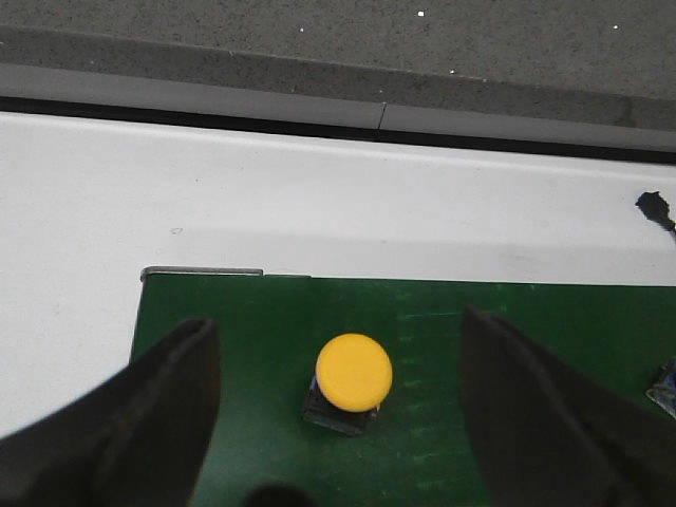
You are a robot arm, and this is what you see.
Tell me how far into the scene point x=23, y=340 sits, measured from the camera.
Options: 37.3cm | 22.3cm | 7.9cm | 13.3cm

37.3cm

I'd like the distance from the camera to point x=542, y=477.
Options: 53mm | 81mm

81mm

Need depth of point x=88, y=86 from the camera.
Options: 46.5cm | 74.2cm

46.5cm

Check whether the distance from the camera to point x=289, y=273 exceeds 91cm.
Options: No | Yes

No

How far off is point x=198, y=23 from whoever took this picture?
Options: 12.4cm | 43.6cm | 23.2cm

43.6cm

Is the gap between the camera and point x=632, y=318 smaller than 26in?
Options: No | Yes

Yes

